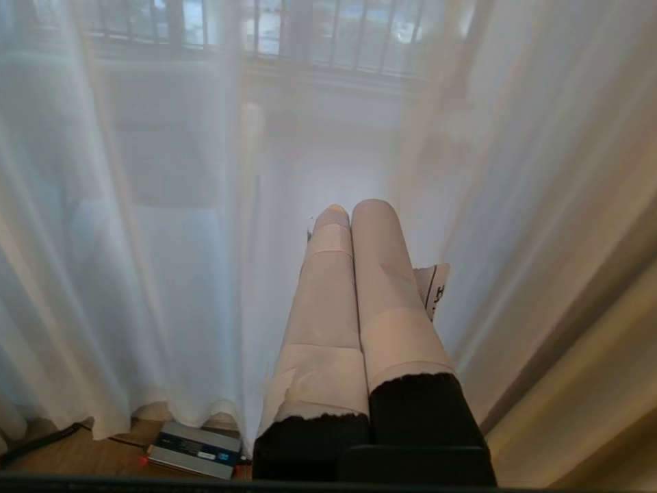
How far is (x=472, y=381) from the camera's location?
2.428 ft

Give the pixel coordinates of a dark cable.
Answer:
(36, 444)

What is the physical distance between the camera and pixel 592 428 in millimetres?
618

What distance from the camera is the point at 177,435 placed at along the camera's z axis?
1101mm

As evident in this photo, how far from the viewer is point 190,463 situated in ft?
3.465

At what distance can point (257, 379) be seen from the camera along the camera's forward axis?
0.964 m

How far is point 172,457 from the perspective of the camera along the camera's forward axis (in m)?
1.058

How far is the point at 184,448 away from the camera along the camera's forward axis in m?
1.083
